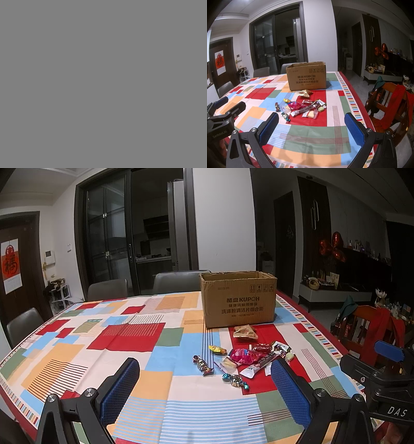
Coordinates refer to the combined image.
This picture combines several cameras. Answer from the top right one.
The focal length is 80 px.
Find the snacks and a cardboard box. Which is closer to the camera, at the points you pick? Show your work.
Snacks: pixel (305, 109), depth: about 32.9 cm
Cardboard box: pixel (306, 76), depth: about 45.8 cm
Depths: 32.9 < 45.8
Closer: snacks
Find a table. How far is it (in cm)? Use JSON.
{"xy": [313, 139], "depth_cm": 21.6}
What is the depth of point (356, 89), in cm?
183.3
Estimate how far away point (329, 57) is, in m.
1.465
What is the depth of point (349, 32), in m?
2.669
